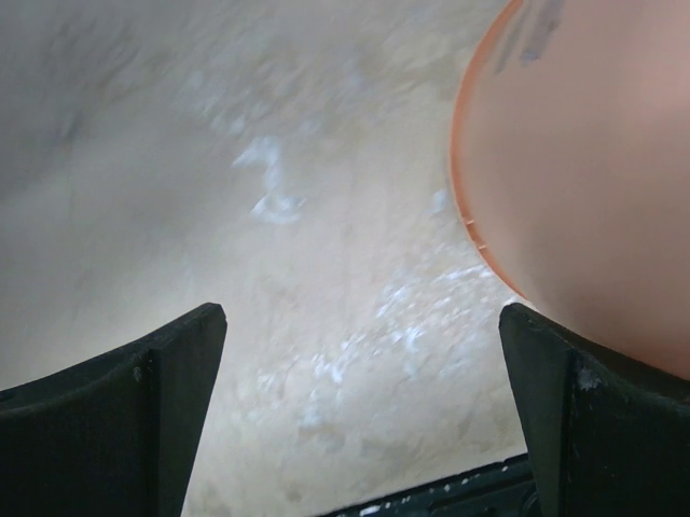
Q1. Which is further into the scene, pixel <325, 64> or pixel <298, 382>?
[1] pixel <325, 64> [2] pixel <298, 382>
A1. [2]

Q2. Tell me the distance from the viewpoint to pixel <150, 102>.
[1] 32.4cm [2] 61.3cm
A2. [1]

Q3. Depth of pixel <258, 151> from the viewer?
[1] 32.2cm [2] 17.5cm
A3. [1]

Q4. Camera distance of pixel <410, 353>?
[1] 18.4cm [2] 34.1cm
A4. [2]

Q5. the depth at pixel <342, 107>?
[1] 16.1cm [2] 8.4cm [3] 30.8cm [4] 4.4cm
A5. [3]

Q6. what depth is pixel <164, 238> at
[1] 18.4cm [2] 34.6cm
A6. [2]

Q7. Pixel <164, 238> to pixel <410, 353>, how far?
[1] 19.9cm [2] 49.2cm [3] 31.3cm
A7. [1]

